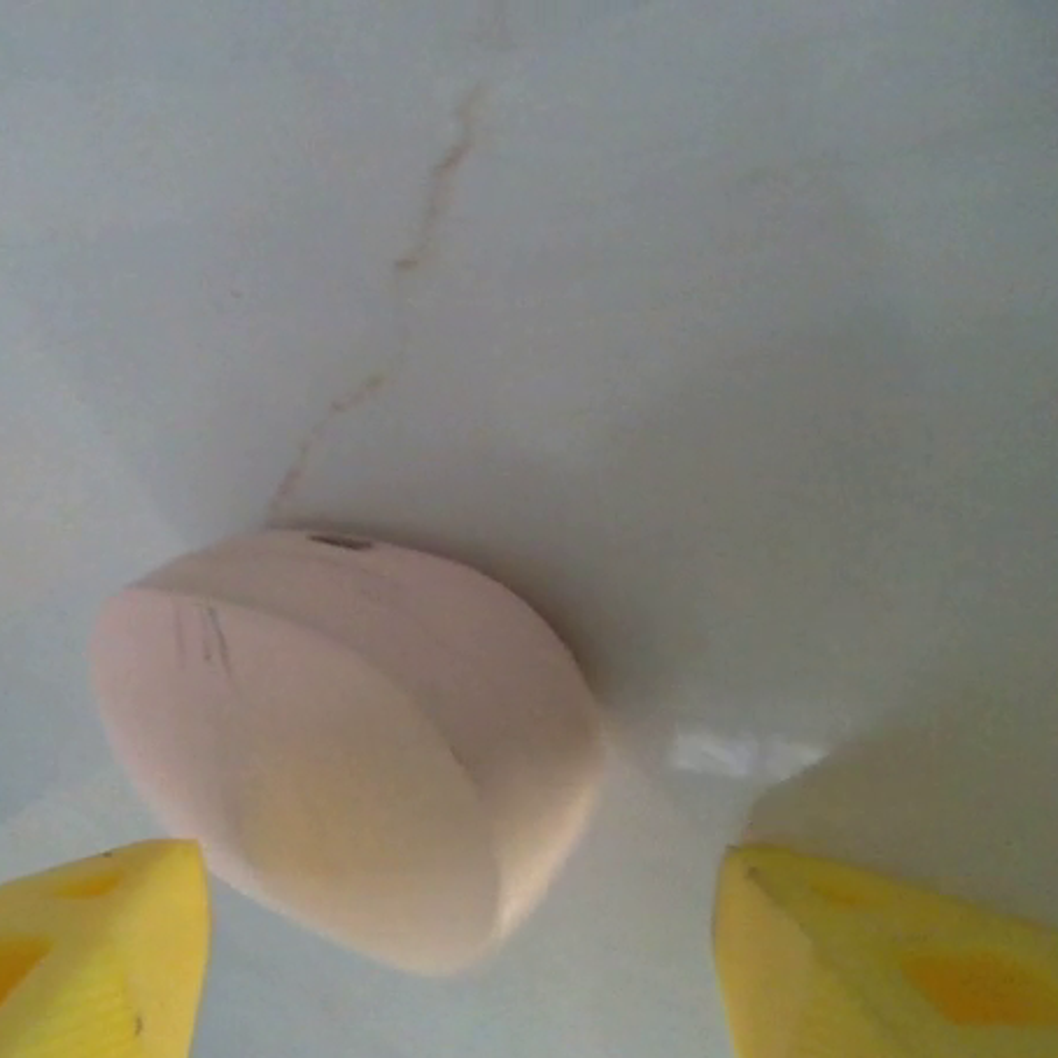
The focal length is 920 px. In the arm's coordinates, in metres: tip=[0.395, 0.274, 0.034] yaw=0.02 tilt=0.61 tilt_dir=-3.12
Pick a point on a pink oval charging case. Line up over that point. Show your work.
Pink oval charging case: at (353, 732)
Going straight down, the gripper lands at: (462, 887)
Offset right in the picture ≈ -0.005 m
Offset up in the picture ≈ 0.024 m
Picture right, in the arm's axes = (cos(yaw), sin(yaw)) = (cos(0.02), sin(0.02)) = (1.000, 0.020)
Picture up, in the arm's axes = (-sin(yaw), cos(yaw)) = (-0.020, 1.000)
Move = offset right × picture right + offset up × picture up = -0.005 × (1.000, 0.020) + 0.024 × (-0.020, 1.000) = (-0.005, 0.024) m
Goal = tip + move = (0.395, 0.274) + (-0.005, 0.024) = (0.390, 0.298) m
Distance to move = √((-0.005)² + 0.024²) = 0.025 m
Lined up already (within 0.02 m)? 0.025 ≥ 0.02, so no
